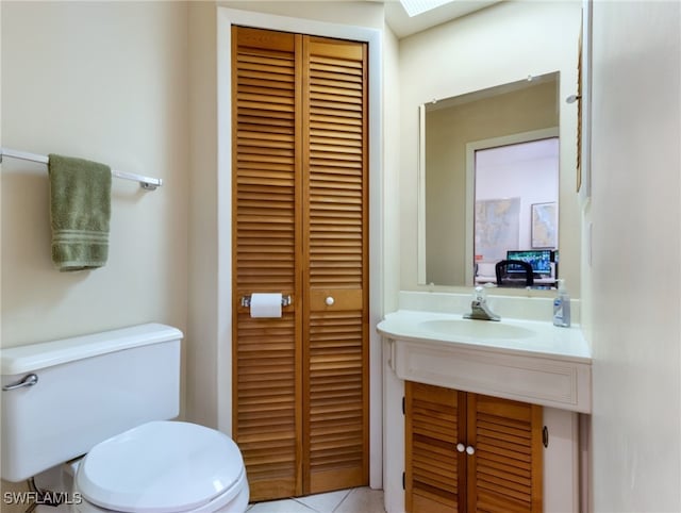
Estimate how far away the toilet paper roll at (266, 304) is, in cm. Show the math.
Edges: (249, 305), (282, 305)
Physical span ~ 13.5 cm
Apparent span = 282 - 249 = 33 px
Focal length ~ 340 px
Distance from the camera = focal length * physical span / apparent span = 340 * 13.5 / 33 = 139.1 cm
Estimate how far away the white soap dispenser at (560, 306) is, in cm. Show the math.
Edges: (562, 279), (562, 327)
Physical span ~ 19.5 cm
Apparent span = 327 - 279 = 48 px
Distance from the camera = focal length * physical span / apparent span = 340 * 19.5 / 48 = 138.1 cm
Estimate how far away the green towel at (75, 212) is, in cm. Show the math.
Edges: (79, 158), (79, 270)
Physical span ~ 36.2 cm
Apparent span = 270 - 158 = 112 px
Distance from the camera = focal length * physical span / apparent span = 340 * 36.2 / 112 = 109.9 cm
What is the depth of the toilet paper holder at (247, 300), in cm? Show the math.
Edges: (240, 301), (292, 300)
Physical span ~ 22.1 cm
Apparent span = sqrt((292 - 240)**2 + (301 - 300)**2) = 52 px
Distance from the camera = focal length * physical span / apparent span = 340 * 22.1 / 52 = 144.5 cm
